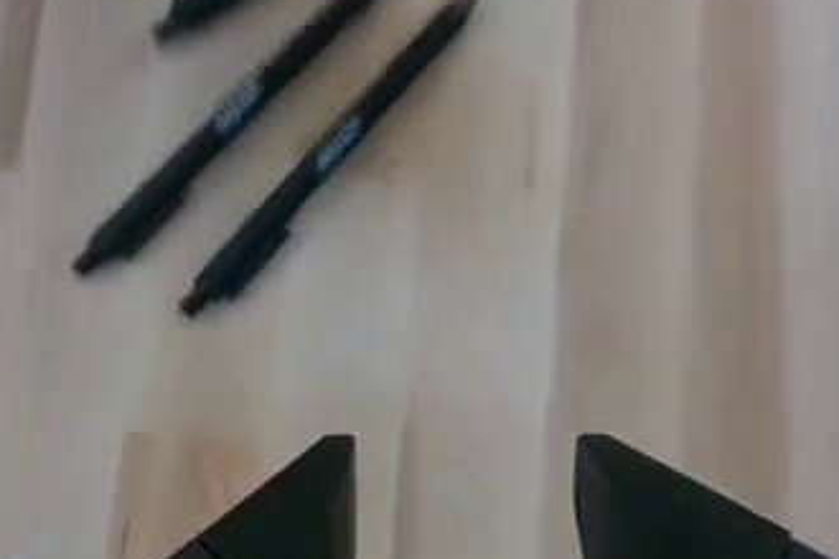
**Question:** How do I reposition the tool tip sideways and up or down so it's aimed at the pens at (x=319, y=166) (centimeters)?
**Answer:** I'd say 3.5 cm left and 1.4 cm up.

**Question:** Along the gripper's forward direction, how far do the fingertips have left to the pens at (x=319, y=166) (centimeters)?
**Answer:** Still 16.8 cm.

